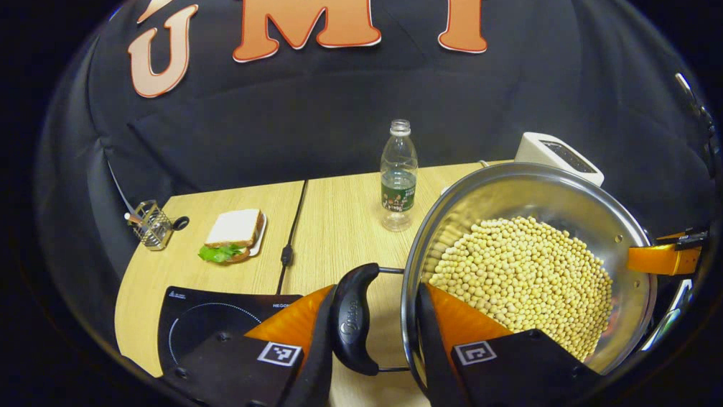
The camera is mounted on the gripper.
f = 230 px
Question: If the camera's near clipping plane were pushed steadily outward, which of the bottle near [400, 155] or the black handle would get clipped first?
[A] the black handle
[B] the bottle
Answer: [A] the black handle

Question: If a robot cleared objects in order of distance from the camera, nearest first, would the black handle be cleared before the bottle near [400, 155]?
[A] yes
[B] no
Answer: [A] yes

